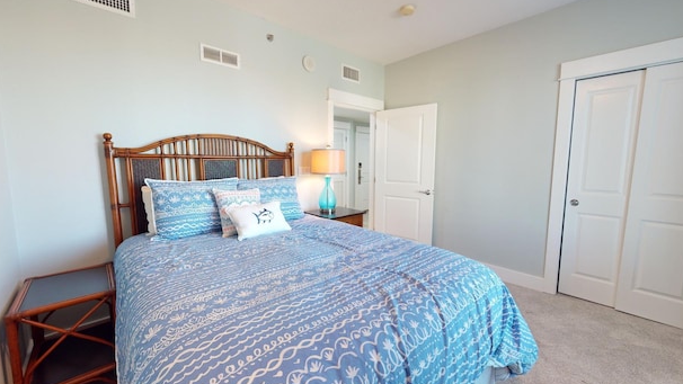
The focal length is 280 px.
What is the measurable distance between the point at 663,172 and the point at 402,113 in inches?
92.9

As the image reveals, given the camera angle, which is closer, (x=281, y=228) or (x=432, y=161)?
(x=281, y=228)

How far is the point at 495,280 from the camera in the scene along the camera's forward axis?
1.39 meters

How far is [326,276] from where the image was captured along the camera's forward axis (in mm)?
1259

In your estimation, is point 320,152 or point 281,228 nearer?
point 281,228

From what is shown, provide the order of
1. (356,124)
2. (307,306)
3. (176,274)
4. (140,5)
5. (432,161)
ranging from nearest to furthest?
(307,306)
(176,274)
(140,5)
(432,161)
(356,124)

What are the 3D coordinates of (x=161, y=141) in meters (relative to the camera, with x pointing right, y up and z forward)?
(-1.40, 0.39, 2.12)

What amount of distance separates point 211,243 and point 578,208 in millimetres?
3057

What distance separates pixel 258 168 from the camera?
2712 mm

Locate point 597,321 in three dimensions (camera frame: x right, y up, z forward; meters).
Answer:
(2.01, -1.02, 2.22)

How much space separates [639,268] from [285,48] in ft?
12.1

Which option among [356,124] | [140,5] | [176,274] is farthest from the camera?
[356,124]

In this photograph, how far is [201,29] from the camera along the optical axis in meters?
2.28

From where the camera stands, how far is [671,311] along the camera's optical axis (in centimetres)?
216

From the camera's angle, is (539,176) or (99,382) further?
(539,176)

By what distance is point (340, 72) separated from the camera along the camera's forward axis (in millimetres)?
3325

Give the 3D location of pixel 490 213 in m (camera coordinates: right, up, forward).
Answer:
(1.61, -0.23, 3.02)

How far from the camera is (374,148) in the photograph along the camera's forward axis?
394 centimetres

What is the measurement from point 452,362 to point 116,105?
2.54 metres

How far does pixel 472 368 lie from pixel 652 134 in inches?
94.4

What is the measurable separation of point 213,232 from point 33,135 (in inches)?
48.1

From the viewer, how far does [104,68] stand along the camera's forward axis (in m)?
1.88

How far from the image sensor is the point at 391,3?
2.35 m
